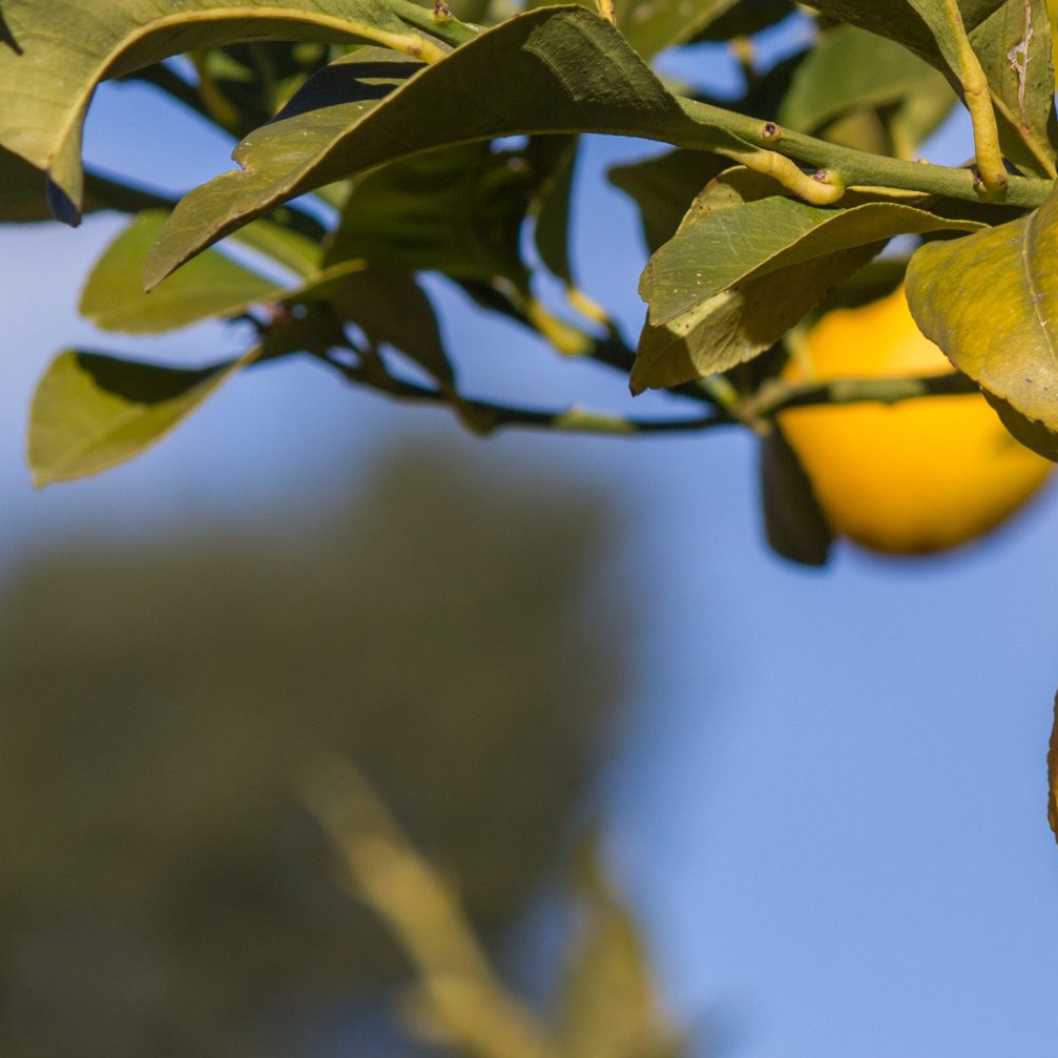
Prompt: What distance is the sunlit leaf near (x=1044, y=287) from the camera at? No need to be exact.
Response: 47 cm

